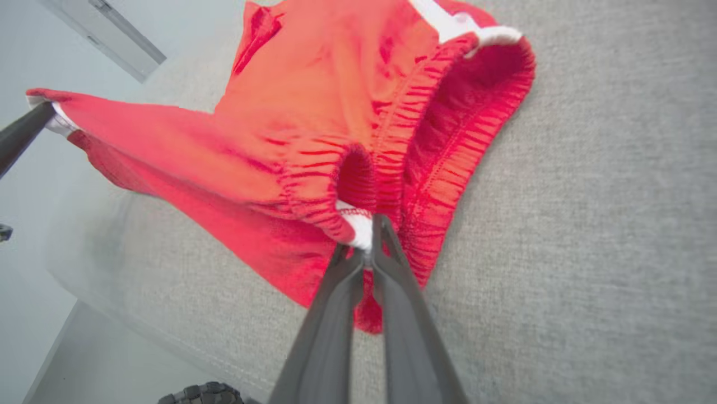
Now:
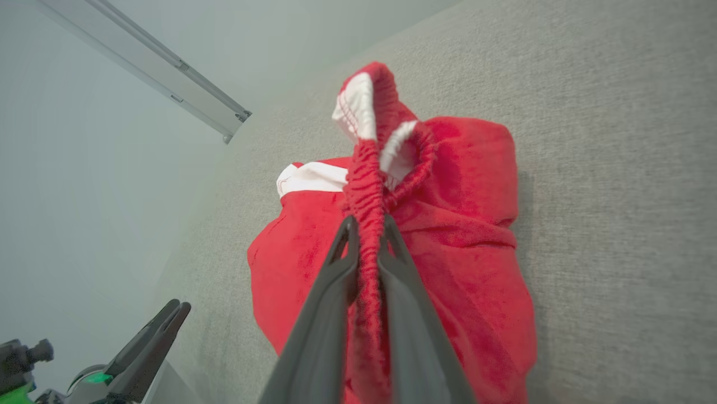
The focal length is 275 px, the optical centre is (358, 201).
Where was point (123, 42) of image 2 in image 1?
out of view
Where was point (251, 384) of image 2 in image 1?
[154, 245]
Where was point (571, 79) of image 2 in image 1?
out of view
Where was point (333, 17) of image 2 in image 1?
out of view
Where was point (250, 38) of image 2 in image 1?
out of view
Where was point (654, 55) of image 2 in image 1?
out of view
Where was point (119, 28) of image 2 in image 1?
out of view
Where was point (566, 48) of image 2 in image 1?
out of view
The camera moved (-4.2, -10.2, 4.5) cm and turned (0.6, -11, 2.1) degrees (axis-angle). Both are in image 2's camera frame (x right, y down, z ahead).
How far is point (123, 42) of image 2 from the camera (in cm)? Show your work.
Match in image 1: out of view, so can't triangulate
Depth: about 79.4 cm
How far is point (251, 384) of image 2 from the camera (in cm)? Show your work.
Match in image 1: (154, 245)
Lens distortion: small
Without the rotation = (154, 245) rotated by (-0.6, 11, -2.1) degrees = (228, 249)
Parallax in y = 249 - 384 = -135 px
Pixels from centre = 249 - 201 = 48 px
Depth = (focal length * move down - pixels from centre * move ahead) / parallax = (275 * (-10.2) - 48 * 4.5) / (-135) = (-2805 - 216) / (-135) = -3021 / (-135) = 22.4 cm
